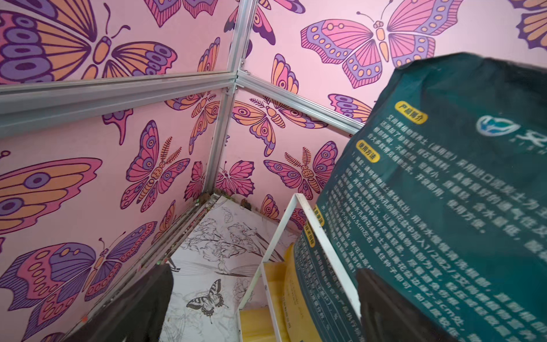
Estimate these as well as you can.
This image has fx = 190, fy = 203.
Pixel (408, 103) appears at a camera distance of 17.4 centimeters.
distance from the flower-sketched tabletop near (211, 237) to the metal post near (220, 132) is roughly 30.3 centimeters
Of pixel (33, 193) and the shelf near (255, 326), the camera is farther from the shelf near (255, 326).
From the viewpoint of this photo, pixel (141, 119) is 32.1 centimeters away.
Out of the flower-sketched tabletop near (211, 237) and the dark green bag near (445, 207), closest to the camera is the dark green bag.
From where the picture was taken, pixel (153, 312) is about 8.0 centimeters away.
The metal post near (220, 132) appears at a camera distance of 61.0 centimeters.
